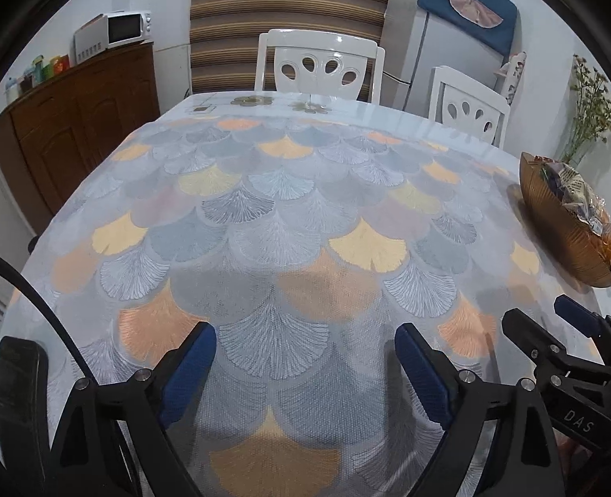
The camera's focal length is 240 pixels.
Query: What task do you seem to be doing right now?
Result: No clear task is under way; the gripper is open and empty above the table.
Query: How far back from the lens is the surface at x=337, y=285?
Result: Approx. 14 cm.
Query: Report the point-to-point distance between the table near x=289, y=214 and the surface at x=319, y=186.
Result: Approx. 5 cm.
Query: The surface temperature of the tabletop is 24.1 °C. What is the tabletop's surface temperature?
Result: 24.1 °C
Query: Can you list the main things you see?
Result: table, chairs, microwave, cabinet, basket, plant, gripper fingers
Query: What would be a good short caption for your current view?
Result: Gripper over a scallop-patterned tablecloth
